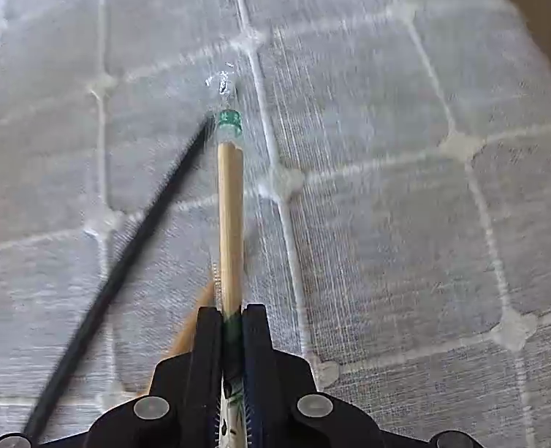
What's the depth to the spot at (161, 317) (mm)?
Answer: 156 mm
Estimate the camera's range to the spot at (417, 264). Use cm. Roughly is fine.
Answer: 15 cm
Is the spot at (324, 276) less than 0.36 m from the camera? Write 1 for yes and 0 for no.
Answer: 1
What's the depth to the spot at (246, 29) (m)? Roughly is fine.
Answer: 0.19 m
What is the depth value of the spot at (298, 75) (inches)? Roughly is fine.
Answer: 7 in
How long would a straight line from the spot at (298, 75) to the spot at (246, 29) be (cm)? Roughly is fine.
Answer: 4 cm
